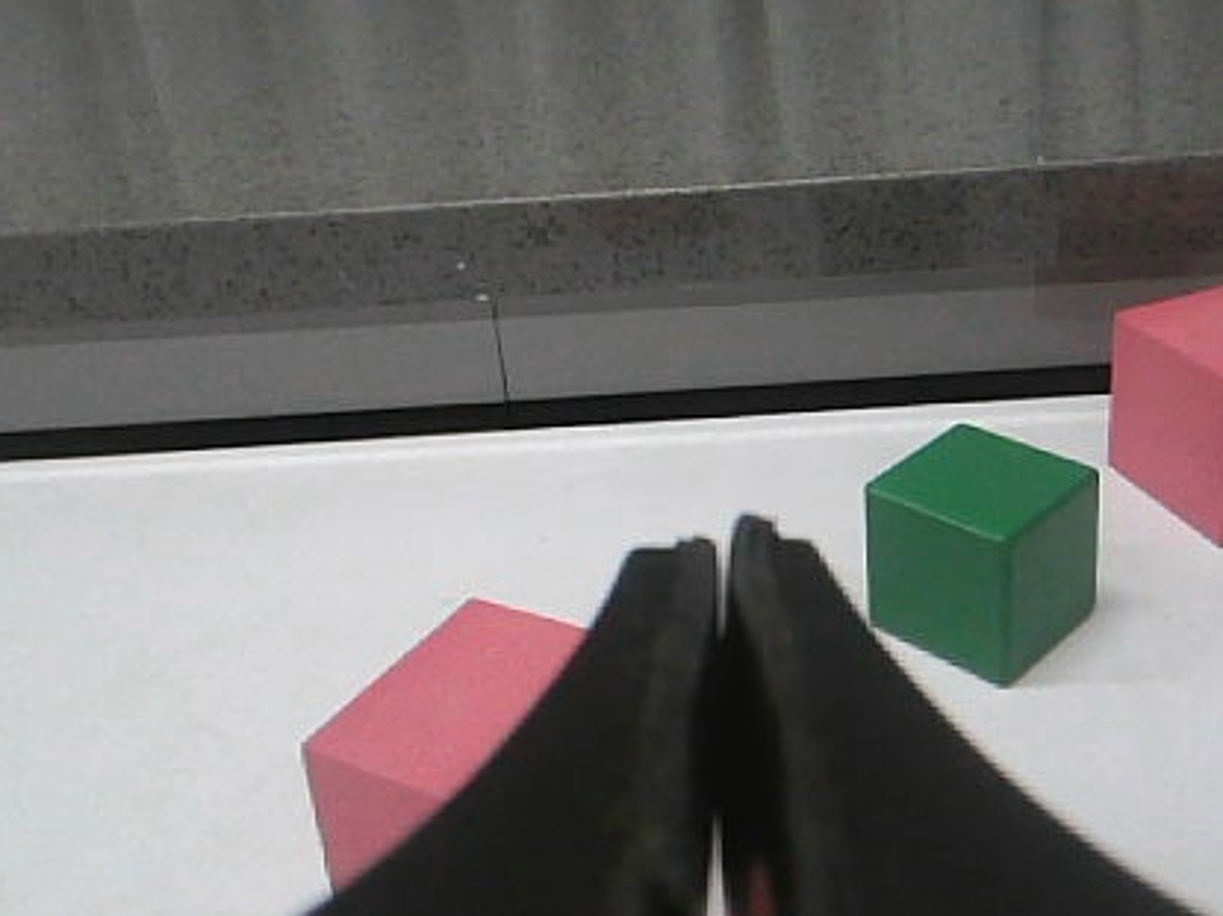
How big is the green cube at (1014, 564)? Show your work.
Physical size ~ 7.1 cm
Edge pixels: (867, 516), (1094, 591)
Apparent size = sqrt((1094 - 867)**2 + (591 - 516)**2) = 239 px
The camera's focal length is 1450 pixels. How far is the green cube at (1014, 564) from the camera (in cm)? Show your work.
Depth = focal length * physical size / apparent size = 1450 * 7.1 / 239 = 43.1 cm
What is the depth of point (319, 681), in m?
0.43
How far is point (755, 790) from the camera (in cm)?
9.9
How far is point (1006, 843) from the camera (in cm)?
6.9
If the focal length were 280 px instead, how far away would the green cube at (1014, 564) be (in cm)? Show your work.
Depth = focal length * physical size / apparent size = 280 * 7.1 / 239 = 8.3 cm
